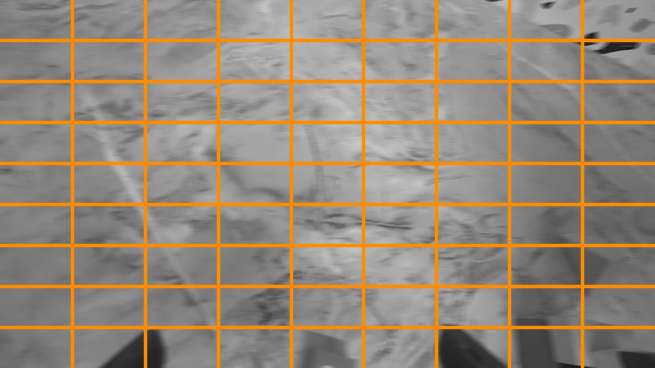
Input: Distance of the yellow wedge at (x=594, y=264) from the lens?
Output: 26.2 cm.
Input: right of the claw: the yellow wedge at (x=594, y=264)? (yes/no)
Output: Yes.
